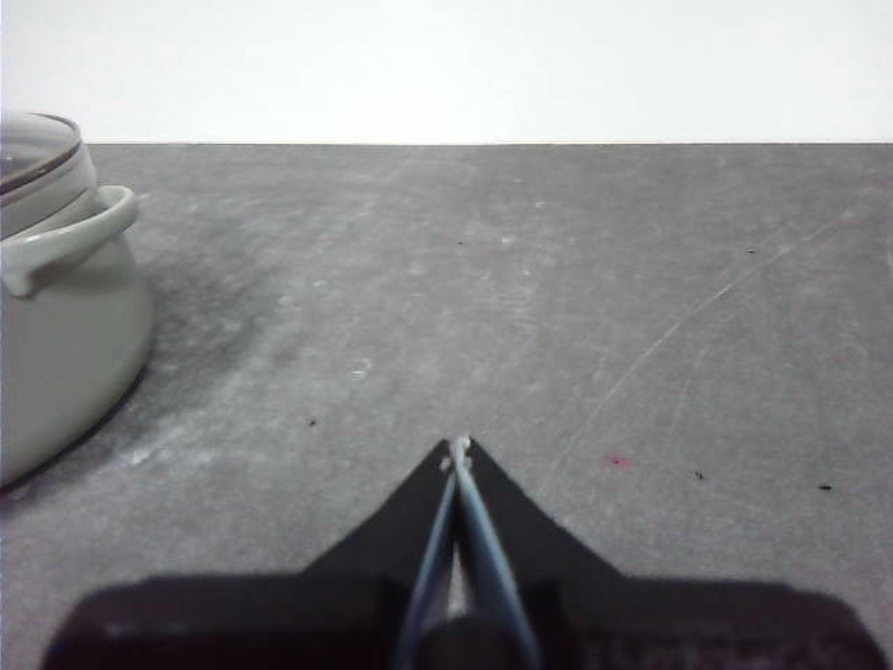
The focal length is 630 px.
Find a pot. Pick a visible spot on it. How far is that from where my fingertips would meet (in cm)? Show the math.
Where the fingertips would meet: at (457, 454), depth ≈ 13.4 cm
Pot: at (56, 335), depth ≈ 28.9 cm
Ahead = object depth - fingertip depth = 28.9 - 13.4 = 15.5 cm
Right of the fingertips ≈ -18.3 cm
Down from the fingertips ≈ -2.5 cm
Total distance = √(ahead² + right² + down²) = √(15.5² + (-18.3)² + (-2.5)²) = 24.1 cm
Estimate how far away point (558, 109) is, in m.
0.728
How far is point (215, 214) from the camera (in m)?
0.613
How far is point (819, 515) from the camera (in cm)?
26.4
